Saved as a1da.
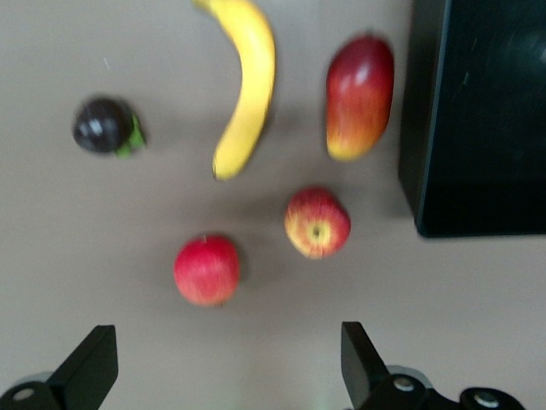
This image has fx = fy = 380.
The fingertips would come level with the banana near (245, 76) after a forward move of 0.22m.
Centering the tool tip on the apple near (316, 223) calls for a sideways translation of 0.07m right.
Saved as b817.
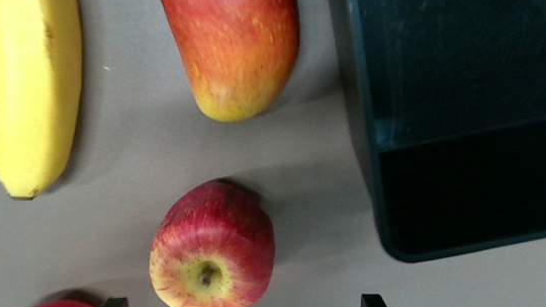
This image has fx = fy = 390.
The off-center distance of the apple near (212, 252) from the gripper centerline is 0.02m left.
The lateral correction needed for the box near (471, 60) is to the right.
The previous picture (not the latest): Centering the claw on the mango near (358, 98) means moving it 0.10m right and 0.13m up.
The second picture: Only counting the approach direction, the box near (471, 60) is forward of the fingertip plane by 0.07m.
